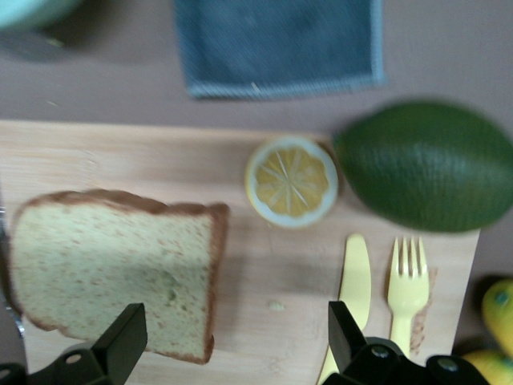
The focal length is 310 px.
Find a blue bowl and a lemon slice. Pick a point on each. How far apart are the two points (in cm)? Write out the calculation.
Blue bowl: at (20, 15), depth ≈ 14.9 cm
Lemon slice: at (291, 182), depth ≈ 19.8 cm
Gap across the image ≈ 15.7 cm
Depth gap = 19.8 - 14.9 = 4.9 cm
Total distance = √(gap across the image² + depth gap²) = √(15.7² + 4.9²) = 16.4 cm
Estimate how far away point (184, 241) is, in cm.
20.1
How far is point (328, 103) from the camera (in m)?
0.199
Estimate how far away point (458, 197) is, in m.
0.134
